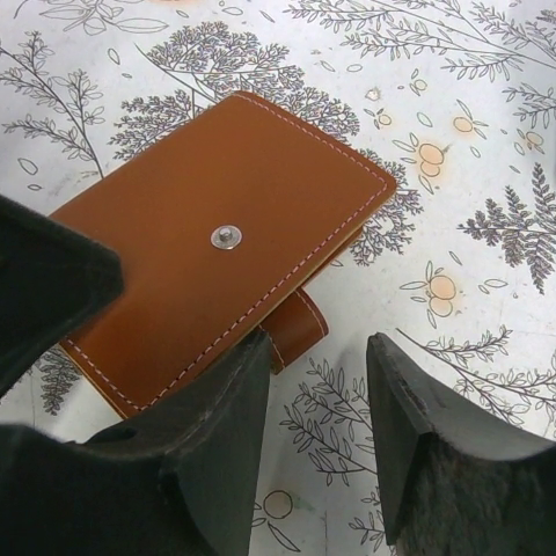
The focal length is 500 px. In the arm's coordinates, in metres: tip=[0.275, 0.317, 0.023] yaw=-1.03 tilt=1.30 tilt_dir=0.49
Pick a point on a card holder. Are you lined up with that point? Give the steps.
Card holder: at (248, 176)
Going straight down, the gripper lands at: (313, 352)
Gap right in the picture: about -0.024 m
Gap up in the picture: about 0.052 m
Picture right, in the arm's axes = (cos(yaw), sin(yaw)) = (cos(-1.03), sin(-1.03)) = (0.515, -0.857)
Picture up, in the arm's axes = (-sin(yaw), cos(yaw)) = (0.857, 0.515)
Move = gap right * picture right + gap up * picture up = -0.024 * (0.515, -0.857) + 0.052 * (0.857, 0.515) = (0.032, 0.047) m
Target = tip + move = (0.275, 0.317) + (0.032, 0.047) = (0.307, 0.364) m
Length of the move = sqrt(0.032^2 + 0.047^2) = 0.057 m
Lined up (within 0.02 m)? 0.057 >= 0.02, so no
